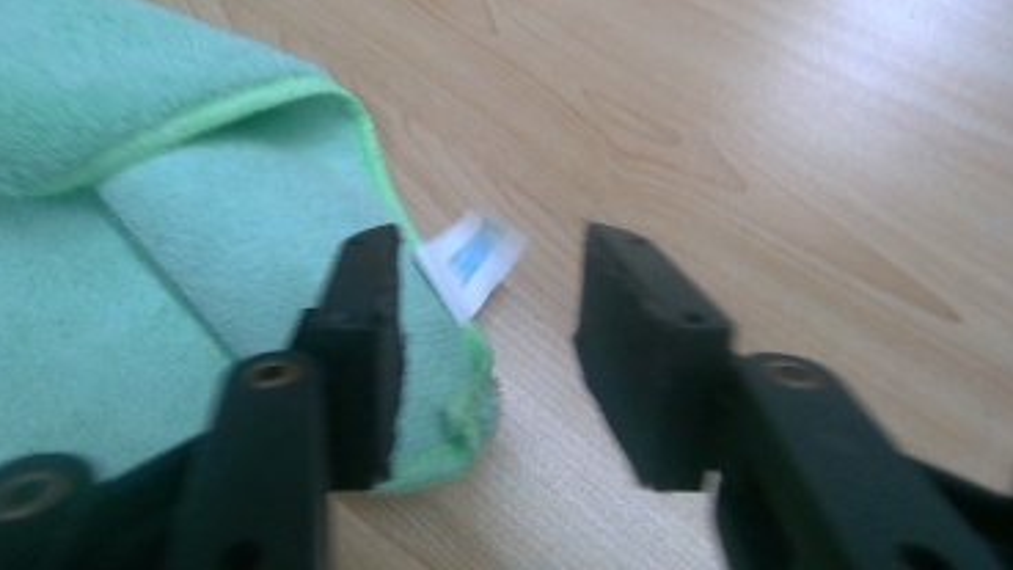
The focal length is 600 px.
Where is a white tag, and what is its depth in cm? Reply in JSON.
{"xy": [466, 260], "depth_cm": 17.5}
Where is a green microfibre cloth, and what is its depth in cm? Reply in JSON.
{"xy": [122, 177], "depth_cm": 15.5}
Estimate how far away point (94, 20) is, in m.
0.162
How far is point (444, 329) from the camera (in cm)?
14.9
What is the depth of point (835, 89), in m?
0.214
